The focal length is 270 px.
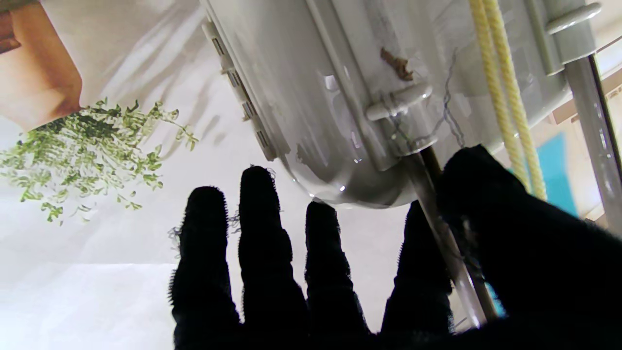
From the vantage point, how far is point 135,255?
0.981 ft

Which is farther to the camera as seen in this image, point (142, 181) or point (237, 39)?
point (142, 181)

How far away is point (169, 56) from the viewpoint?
11.51 inches

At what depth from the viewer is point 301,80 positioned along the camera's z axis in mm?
91

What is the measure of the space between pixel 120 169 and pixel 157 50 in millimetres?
136

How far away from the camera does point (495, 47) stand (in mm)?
103

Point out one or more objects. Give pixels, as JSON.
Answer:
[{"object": "rod", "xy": [438, 214]}]

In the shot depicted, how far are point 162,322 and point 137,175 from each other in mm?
176

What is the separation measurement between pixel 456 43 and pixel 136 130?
30.9cm

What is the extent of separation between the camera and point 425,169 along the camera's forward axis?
9.1 cm

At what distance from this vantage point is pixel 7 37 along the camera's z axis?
26.1cm

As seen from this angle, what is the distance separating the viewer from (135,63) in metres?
0.286

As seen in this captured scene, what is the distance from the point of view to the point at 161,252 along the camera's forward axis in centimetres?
30.5

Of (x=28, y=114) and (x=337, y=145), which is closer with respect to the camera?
(x=337, y=145)

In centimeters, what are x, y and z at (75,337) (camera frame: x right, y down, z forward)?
(-26.4, 17.8, 29.3)

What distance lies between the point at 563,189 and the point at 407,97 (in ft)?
1.691

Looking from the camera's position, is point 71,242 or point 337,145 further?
point 71,242

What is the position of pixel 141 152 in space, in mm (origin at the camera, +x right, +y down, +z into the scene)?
(-185, -30, 292)
